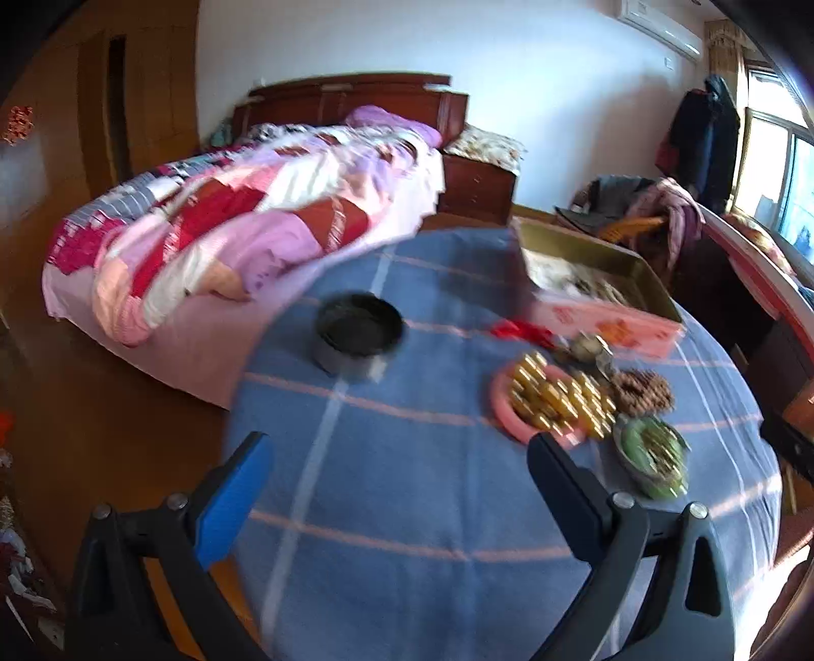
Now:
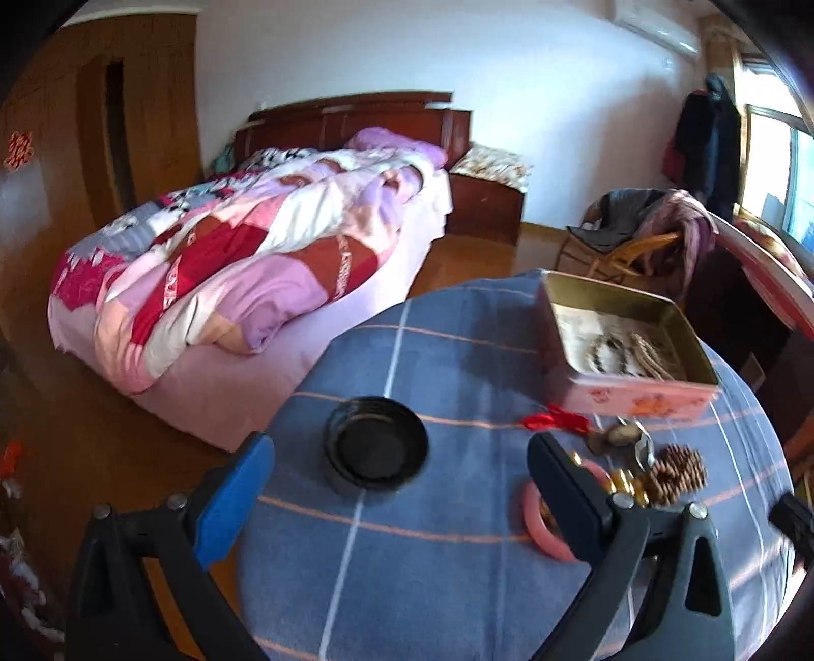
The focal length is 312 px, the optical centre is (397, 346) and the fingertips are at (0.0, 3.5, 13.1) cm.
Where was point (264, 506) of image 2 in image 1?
[253, 383]
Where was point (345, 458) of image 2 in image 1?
[332, 337]
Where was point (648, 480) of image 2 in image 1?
[611, 386]
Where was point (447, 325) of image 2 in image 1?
[427, 256]
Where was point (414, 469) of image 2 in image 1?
[390, 346]
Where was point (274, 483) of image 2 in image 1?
[265, 362]
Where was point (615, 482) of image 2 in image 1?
[578, 383]
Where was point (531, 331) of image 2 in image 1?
[502, 267]
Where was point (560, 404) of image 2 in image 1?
[525, 320]
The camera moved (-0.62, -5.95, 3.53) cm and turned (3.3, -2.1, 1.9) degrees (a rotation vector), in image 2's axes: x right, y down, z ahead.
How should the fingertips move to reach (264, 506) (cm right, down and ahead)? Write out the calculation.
Same point in image 1: (253, 383)
Lens distortion: too large to triangulate
Estimated depth ≈ 16.1 cm
Right of the camera ≈ -8.2 cm
Down from the camera ≈ 9.8 cm
From the fingertips = (right, down, depth) − fingertips = (-8.2, 9.8, 16.1) − (0.0, 3.5, 13.1) = (-8.2, 6.3, 3.0) cm
If I closed now, would that point be between the fingertips? no
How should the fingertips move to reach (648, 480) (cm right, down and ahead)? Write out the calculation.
Same point in image 1: (611, 386)
Lens distortion: too large to triangulate
Estimated depth ≈ 15.3 cm
Right of the camera ≈ 18.0 cm
Down from the camera ≈ 9.6 cm
From the fingertips = (right, down, depth) − fingertips = (18.0, 9.6, 15.3) − (0.0, 3.5, 13.1) = (18.0, 6.1, 2.2) cm
If I closed now, would that point be between the fingertips? no
